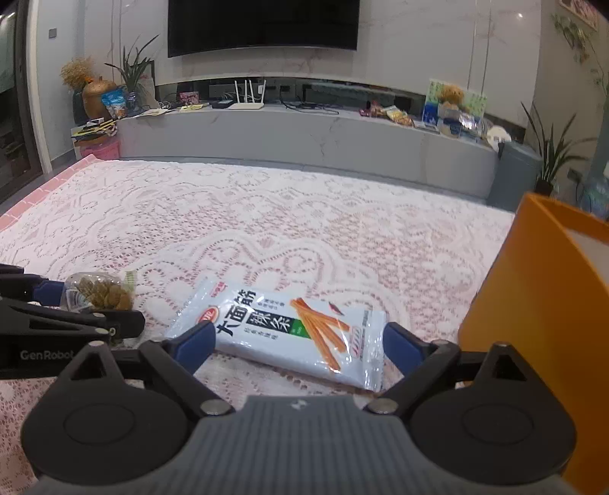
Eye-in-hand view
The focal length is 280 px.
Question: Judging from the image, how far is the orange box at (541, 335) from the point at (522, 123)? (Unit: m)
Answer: Straight line: 2.001 m.

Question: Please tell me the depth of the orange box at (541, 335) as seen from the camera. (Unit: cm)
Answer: The orange box at (541, 335) sits about 9.0 cm away.

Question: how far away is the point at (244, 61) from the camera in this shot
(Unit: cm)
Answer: Its depth is about 145.9 cm.

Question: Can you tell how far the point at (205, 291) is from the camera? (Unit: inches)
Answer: Looks like 8.0 in.

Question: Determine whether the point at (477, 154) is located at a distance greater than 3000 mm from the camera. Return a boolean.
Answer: false

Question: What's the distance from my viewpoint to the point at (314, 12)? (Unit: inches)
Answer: 44.6 in from the camera.

